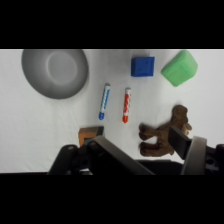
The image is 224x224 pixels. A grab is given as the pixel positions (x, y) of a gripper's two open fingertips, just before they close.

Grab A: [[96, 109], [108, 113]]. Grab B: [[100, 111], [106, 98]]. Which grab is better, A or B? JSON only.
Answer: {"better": "A", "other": "too_narrow"}

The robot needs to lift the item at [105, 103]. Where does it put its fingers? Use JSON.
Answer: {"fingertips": [[98, 101], [109, 104]]}

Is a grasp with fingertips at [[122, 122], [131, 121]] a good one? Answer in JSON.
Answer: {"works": false, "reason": "slips"}

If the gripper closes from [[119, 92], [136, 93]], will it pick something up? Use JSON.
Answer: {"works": false, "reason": "off_balance"}

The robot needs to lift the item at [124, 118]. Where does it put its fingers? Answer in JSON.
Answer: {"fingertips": [[118, 108], [134, 109]]}

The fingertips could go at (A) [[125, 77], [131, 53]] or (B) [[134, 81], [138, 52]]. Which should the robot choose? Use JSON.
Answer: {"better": "B", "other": "slips"}

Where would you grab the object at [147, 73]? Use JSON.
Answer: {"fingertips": [[127, 65], [154, 69]]}

